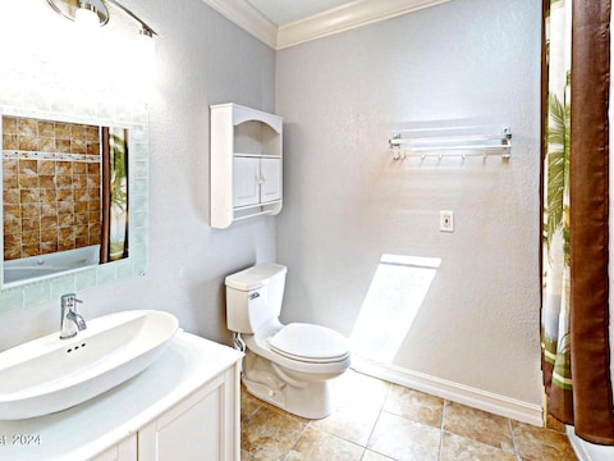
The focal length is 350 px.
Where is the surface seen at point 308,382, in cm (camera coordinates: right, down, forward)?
(1, 83, 194)

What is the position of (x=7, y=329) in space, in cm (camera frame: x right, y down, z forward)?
(-103, 34, 119)

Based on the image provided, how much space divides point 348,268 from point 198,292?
98cm

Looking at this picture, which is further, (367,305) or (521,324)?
(367,305)

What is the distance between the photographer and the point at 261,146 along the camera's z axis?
2.44 m

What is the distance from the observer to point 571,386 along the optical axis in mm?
1218

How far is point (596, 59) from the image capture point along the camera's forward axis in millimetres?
1071

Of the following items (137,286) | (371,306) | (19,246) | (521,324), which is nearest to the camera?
(19,246)

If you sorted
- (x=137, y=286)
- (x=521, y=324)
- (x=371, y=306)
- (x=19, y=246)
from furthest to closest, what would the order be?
(x=371, y=306) → (x=521, y=324) → (x=137, y=286) → (x=19, y=246)

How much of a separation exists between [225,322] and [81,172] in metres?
1.19

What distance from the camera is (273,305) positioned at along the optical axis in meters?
2.21

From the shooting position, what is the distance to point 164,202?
1.73m

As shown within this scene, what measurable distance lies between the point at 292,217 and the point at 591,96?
70.7 inches

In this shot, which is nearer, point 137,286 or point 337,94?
point 137,286

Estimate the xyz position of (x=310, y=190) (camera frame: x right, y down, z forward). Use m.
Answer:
(0.02, -0.28, 2.48)

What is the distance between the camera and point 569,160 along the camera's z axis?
117cm

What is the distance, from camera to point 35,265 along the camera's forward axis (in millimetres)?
1258

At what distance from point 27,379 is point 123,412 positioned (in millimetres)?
354

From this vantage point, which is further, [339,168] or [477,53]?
[339,168]

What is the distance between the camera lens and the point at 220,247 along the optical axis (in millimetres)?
2114

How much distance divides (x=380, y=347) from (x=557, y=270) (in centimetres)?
123

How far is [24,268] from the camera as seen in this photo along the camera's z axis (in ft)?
4.03

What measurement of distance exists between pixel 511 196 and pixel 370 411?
1.41 meters
